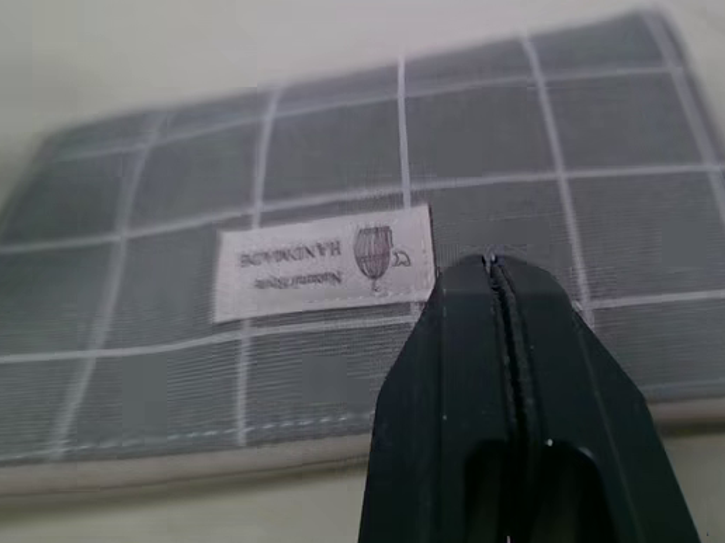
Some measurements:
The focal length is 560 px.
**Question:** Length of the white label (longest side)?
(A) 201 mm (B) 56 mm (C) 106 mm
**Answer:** (B) 56 mm

